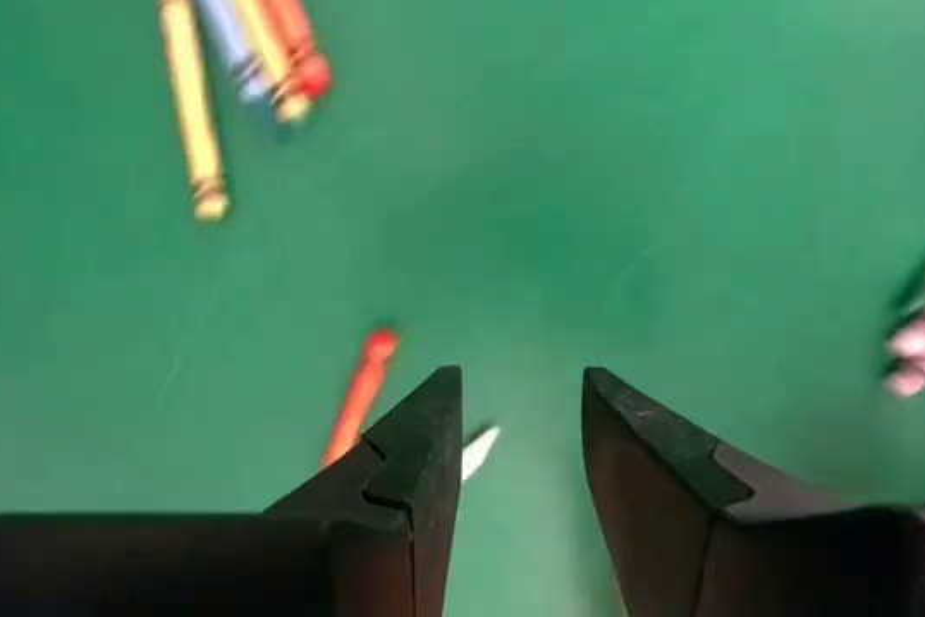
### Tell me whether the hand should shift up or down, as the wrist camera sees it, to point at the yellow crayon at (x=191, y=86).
up

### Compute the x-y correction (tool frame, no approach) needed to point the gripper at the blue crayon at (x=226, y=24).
89 mm to the left, 76 mm up

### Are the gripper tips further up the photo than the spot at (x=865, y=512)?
yes

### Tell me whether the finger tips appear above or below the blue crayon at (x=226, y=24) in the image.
below

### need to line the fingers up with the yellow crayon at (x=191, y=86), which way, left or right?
left

